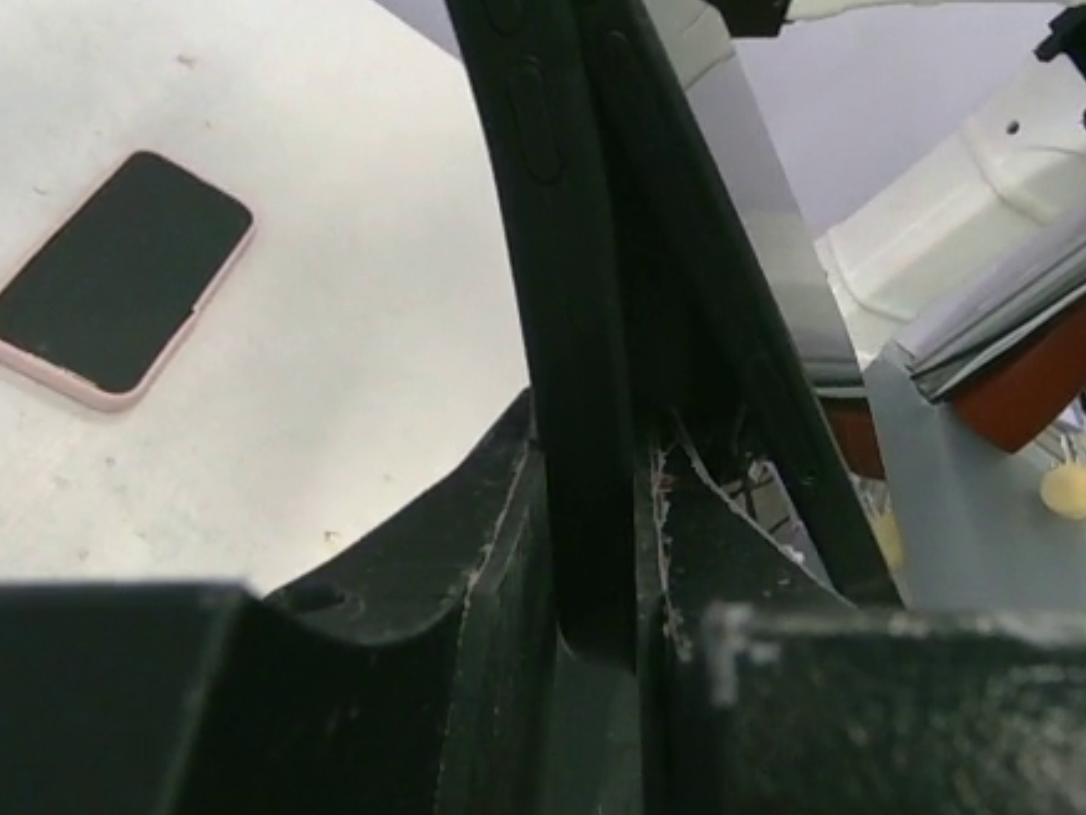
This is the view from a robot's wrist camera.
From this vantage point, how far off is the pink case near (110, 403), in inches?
16.9 inches

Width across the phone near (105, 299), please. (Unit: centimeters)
7.6 centimeters

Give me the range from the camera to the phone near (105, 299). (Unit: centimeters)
45.2 centimeters

